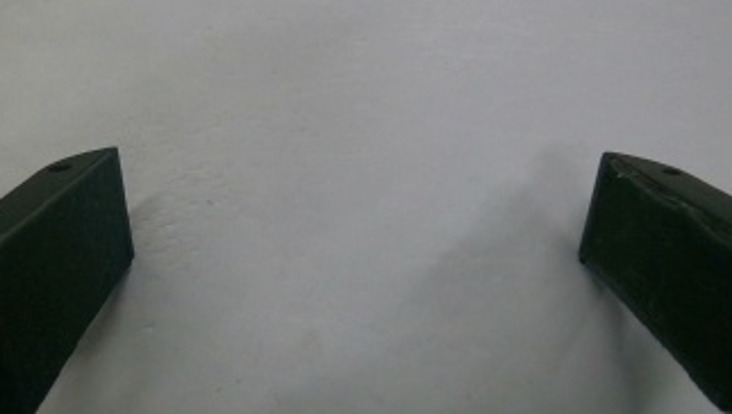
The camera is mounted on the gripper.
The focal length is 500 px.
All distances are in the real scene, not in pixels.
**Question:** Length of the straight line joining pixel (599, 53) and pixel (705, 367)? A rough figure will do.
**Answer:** 8 cm

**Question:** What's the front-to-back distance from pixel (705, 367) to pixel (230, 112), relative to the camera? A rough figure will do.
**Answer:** Approximately 4 cm.

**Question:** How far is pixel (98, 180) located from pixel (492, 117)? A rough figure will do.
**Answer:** approx 8 cm

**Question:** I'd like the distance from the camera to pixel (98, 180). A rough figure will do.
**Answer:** About 8 cm.

